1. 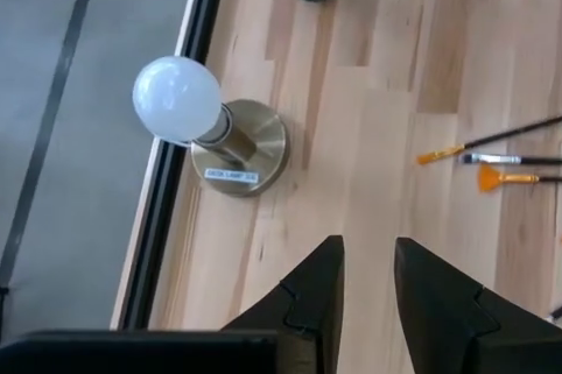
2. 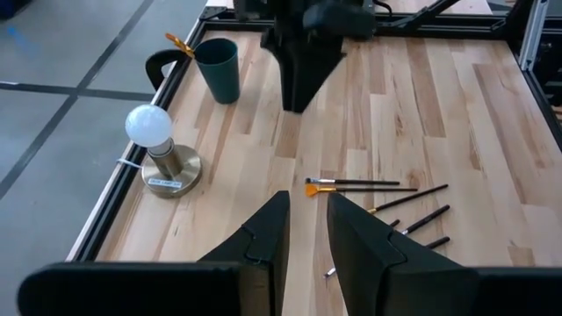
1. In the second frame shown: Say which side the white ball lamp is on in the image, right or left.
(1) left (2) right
(1) left
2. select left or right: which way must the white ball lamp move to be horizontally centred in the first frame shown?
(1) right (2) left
(1) right
